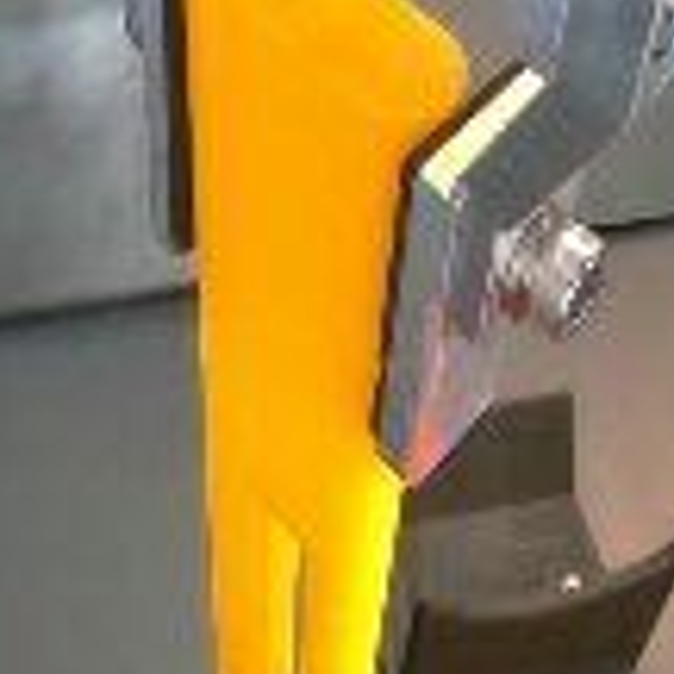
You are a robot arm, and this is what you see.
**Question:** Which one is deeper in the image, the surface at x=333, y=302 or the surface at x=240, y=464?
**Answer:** surface at x=240, y=464

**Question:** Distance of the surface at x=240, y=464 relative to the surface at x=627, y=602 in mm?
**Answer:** 293

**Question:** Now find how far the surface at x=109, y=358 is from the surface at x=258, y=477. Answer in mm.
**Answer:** 383

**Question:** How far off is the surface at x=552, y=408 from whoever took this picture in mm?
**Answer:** 508

